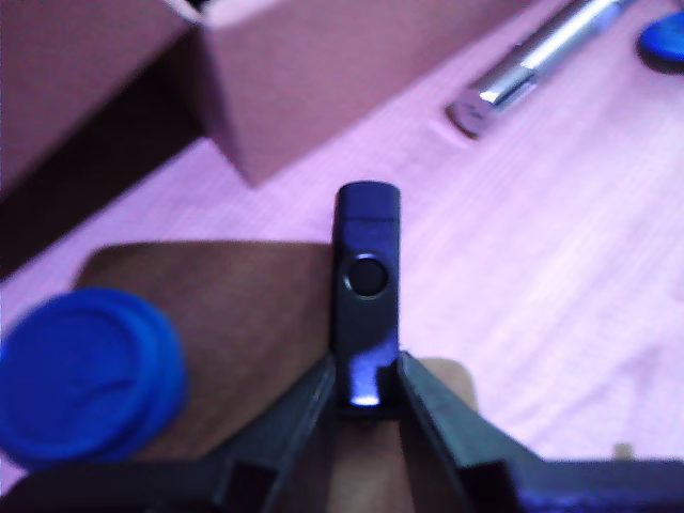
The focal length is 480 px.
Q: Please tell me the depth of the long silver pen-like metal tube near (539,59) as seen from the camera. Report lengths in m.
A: 0.161 metres.
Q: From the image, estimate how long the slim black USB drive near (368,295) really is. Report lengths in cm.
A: 6.8 centimetres.
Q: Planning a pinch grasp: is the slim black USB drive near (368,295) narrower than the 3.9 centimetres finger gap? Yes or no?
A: Yes.
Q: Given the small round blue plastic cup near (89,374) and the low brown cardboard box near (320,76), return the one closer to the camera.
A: The small round blue plastic cup.
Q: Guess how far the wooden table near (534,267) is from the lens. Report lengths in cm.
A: 15.5 centimetres.
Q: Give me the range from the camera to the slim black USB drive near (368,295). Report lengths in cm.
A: 13.5 centimetres.
